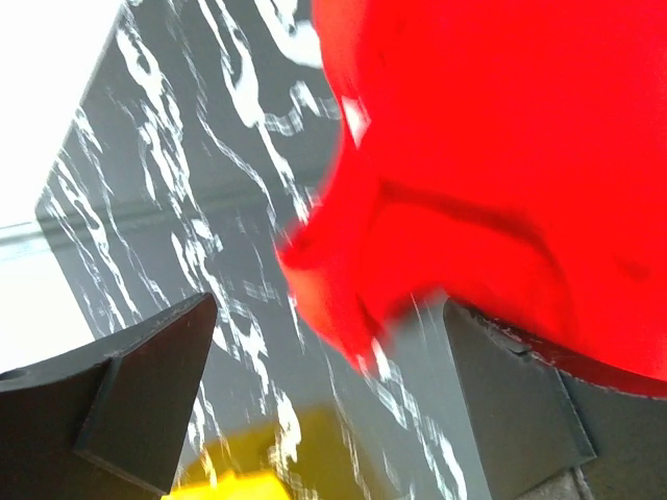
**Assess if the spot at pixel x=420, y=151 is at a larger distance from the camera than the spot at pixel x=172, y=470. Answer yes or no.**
Yes.

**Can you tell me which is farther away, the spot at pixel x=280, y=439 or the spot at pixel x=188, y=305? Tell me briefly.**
The spot at pixel x=280, y=439.

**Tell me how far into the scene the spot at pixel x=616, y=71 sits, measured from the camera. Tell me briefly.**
About 10.6 cm from the camera.

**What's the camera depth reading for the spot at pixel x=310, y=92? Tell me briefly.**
Roughly 17.2 cm from the viewpoint.

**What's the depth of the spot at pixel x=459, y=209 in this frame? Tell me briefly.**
14.1 cm.

